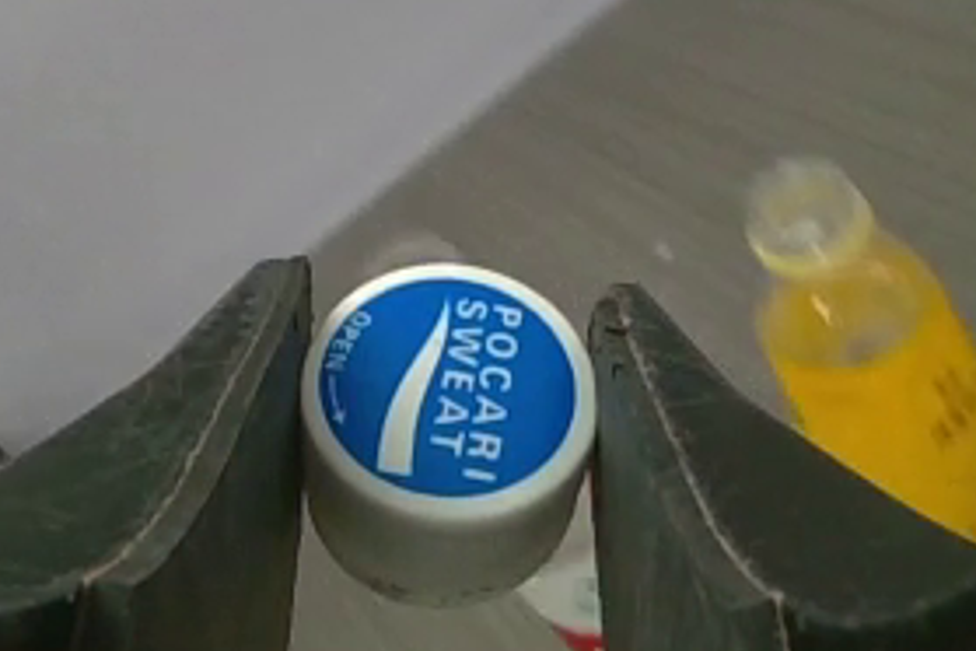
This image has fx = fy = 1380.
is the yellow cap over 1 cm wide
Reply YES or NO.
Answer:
YES.
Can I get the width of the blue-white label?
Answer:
Roughly 2.4 cm.
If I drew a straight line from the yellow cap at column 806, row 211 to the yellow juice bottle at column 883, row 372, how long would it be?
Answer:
Roughly 4.7 cm.
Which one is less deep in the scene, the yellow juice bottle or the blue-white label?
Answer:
The blue-white label.
